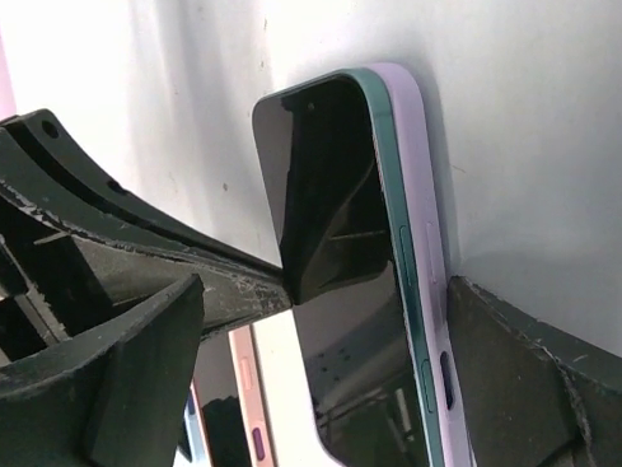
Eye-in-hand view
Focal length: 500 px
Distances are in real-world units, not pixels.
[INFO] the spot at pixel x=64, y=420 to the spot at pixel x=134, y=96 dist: 30.1 cm
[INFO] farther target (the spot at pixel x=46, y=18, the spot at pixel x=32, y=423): the spot at pixel x=46, y=18
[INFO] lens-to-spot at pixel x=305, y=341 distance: 19.8 cm
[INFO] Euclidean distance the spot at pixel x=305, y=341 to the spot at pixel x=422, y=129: 9.8 cm
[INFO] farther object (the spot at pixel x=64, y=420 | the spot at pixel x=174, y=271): the spot at pixel x=174, y=271
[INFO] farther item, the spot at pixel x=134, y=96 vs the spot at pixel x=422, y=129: the spot at pixel x=134, y=96
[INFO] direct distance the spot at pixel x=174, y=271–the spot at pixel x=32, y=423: 12.2 cm
